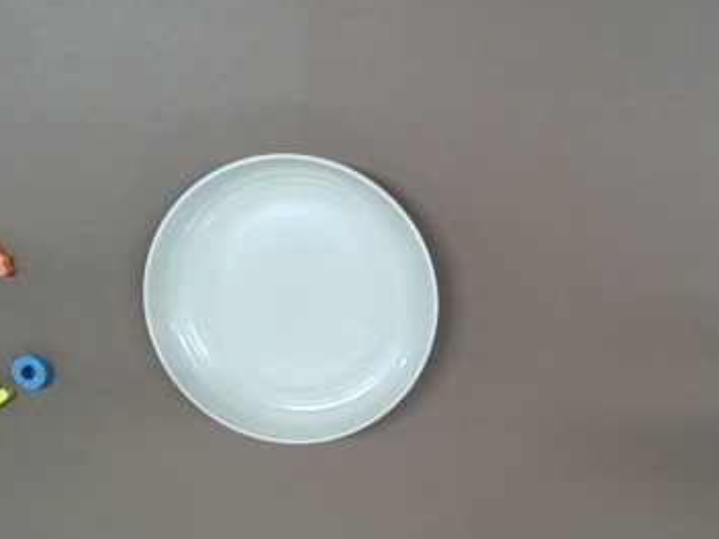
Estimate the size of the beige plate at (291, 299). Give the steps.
True size: about 19.9 cm
Edges: (144, 299), (438, 299)
Size in the image = 438 - 144 = 294 px
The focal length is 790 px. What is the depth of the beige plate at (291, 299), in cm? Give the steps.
Depth = focal length * true size / size in the image = 790 * 19.9 / 294 = 53.5 cm
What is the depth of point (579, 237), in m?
0.533
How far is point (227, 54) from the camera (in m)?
0.522
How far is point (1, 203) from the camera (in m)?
0.552
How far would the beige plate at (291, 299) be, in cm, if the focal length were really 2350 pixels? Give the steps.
Depth = focal length * true size / size in the image = 2350 * 19.9 / 294 = 159.1 cm
